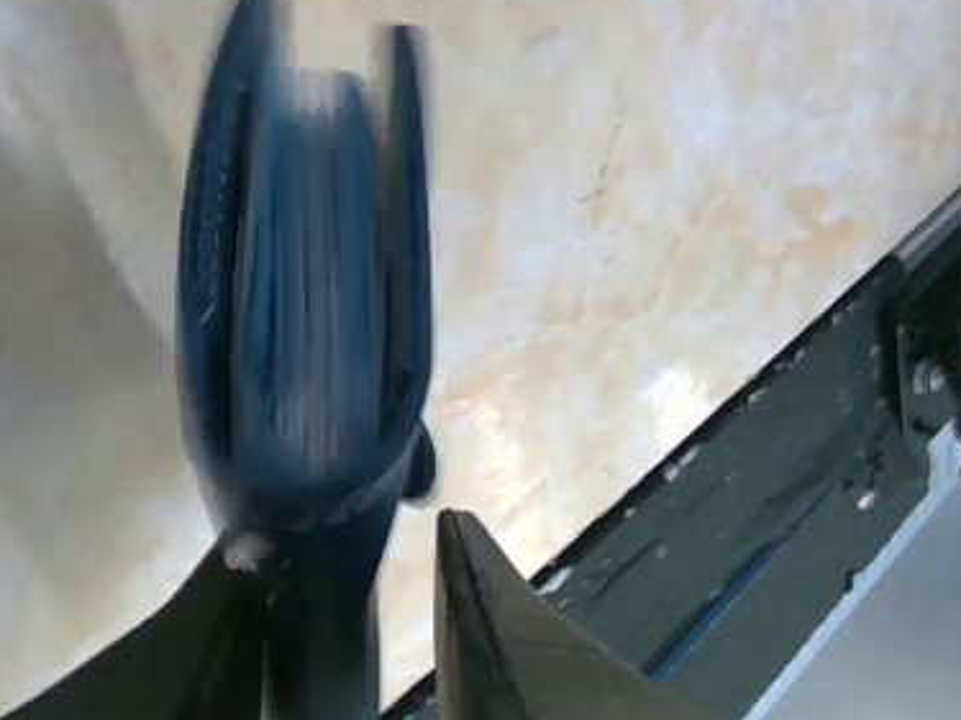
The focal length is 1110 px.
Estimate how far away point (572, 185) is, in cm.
28.5
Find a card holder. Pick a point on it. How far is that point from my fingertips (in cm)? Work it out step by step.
Where the fingertips would meet: pixel (359, 539), depth ~ 14.9 cm
Card holder: pixel (306, 329), depth ~ 10.0 cm
Ahead = object depth - fingertip depth = 10.0 - 14.9 = -4.9 cm
Right of the fingertips ~ -0.5 cm
Down from the fingertips ~ -2.5 cm
Total distance = sqrt(ahead**2 + right**2 + down**2) = sqrt((-4.9)**2 + (-0.5)**2 + (-2.5)**2) = 5.5 cm
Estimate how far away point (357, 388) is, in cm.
9.9
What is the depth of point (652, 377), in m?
0.327
